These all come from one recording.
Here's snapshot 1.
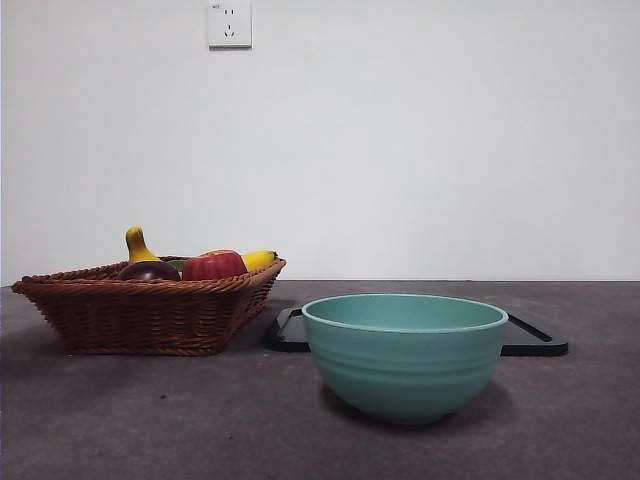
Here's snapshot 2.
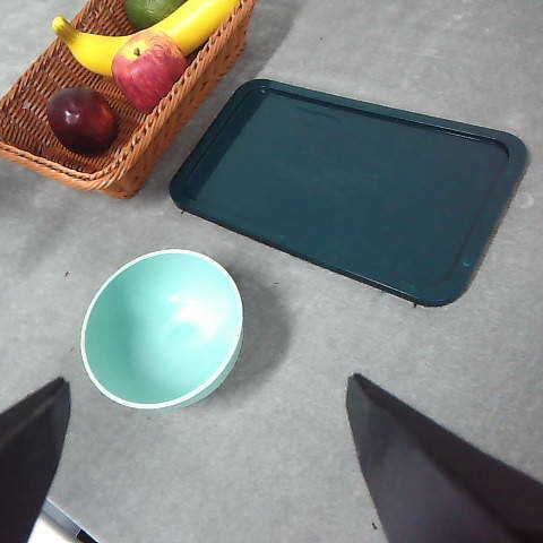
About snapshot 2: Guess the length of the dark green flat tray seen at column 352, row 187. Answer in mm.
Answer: ~270 millimeters.
